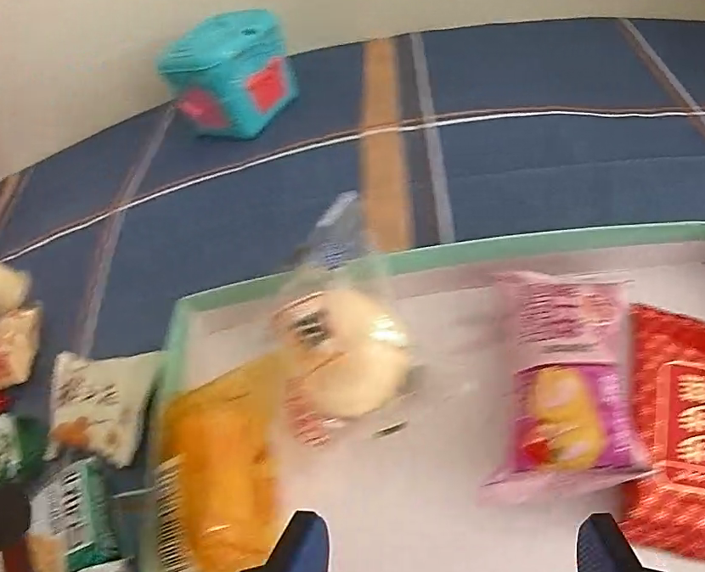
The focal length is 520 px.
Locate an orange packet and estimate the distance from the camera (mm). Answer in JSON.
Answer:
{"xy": [221, 473], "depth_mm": 187}

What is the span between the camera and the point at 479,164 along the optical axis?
1.033 feet

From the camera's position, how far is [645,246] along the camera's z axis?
23.5 cm

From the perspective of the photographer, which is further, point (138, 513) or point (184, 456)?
point (138, 513)

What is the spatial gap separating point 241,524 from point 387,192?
0.693ft

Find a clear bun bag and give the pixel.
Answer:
[344, 346]

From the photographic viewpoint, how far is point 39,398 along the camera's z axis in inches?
11.88

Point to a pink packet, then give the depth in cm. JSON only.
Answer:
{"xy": [562, 397], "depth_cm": 17.6}

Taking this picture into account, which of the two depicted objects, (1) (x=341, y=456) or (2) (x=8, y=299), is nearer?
(1) (x=341, y=456)

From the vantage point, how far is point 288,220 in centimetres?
32.5

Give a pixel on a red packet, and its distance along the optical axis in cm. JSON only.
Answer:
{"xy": [690, 440], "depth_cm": 17.5}

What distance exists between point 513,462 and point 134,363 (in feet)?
0.69

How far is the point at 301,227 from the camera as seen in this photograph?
1.041 ft

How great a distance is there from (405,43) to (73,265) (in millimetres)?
334

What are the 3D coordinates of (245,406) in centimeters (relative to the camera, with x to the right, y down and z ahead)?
(-4.5, 4.8, 20.9)

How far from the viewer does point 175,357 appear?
9.92 inches

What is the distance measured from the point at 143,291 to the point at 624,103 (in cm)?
35.5

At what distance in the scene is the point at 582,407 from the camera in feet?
0.56

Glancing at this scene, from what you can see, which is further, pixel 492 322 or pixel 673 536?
pixel 492 322

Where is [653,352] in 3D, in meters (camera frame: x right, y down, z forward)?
(0.134, 0.026, 0.206)

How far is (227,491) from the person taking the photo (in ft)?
0.60
